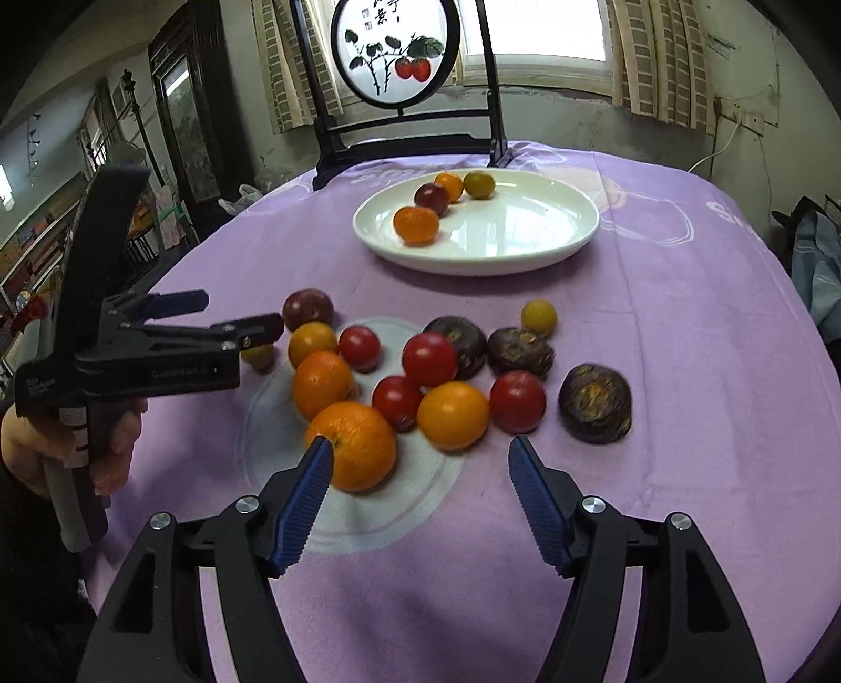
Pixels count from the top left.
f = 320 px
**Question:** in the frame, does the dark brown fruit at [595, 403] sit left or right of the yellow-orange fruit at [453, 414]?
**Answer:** right

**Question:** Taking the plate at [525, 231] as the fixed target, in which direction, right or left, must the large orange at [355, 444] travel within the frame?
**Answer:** right

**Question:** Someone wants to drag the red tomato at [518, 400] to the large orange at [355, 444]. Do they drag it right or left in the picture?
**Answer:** left

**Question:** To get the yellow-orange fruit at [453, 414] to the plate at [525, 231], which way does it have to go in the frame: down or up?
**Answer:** up

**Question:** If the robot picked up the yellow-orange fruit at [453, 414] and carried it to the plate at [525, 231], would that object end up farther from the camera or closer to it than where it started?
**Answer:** farther

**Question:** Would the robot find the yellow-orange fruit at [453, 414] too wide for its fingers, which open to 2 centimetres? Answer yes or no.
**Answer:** yes

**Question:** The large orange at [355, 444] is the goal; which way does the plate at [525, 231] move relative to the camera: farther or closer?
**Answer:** closer

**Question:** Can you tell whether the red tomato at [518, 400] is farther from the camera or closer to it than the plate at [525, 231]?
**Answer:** closer

